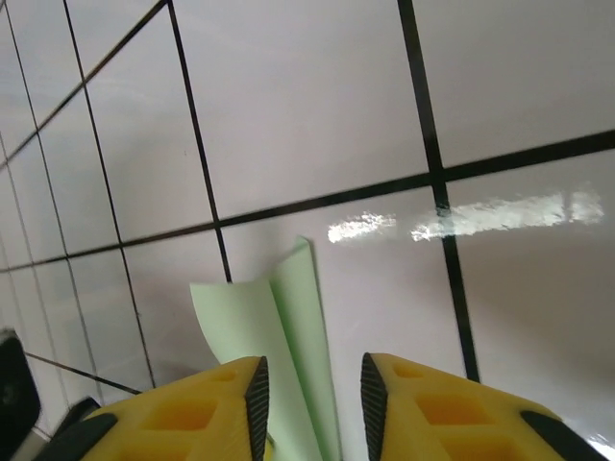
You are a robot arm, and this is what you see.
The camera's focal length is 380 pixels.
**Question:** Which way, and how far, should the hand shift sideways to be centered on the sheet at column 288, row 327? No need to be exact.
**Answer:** Left by 1cm.

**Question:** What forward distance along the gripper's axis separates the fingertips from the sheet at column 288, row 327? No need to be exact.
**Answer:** 5cm.

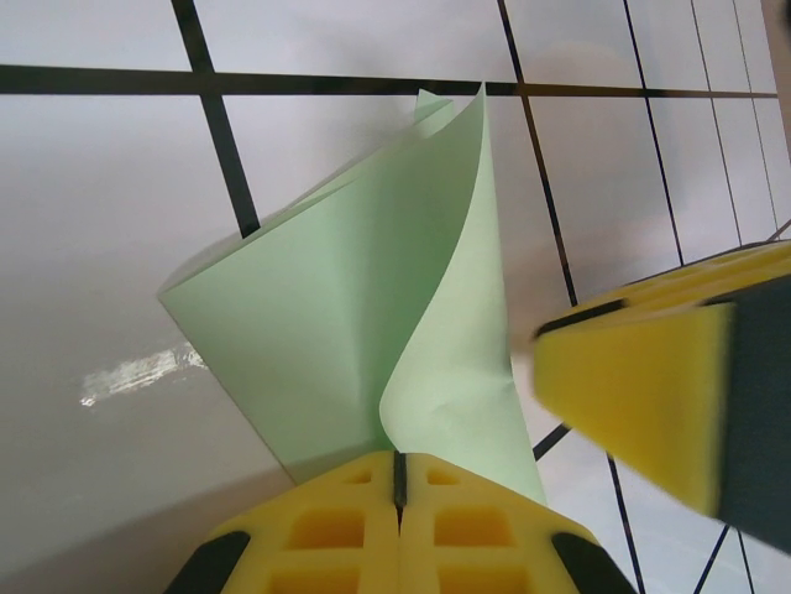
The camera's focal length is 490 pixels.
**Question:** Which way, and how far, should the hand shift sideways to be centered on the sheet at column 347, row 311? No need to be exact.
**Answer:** Left by 1cm.

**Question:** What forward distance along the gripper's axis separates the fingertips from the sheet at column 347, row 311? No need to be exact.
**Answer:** 2cm.

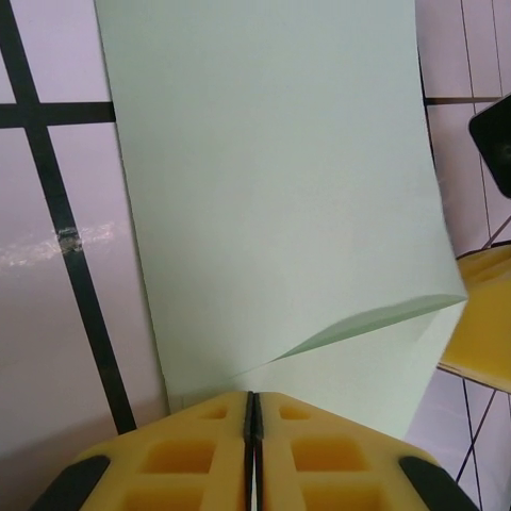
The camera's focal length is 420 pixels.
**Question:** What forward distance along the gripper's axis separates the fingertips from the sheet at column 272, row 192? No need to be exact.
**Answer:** 4cm.

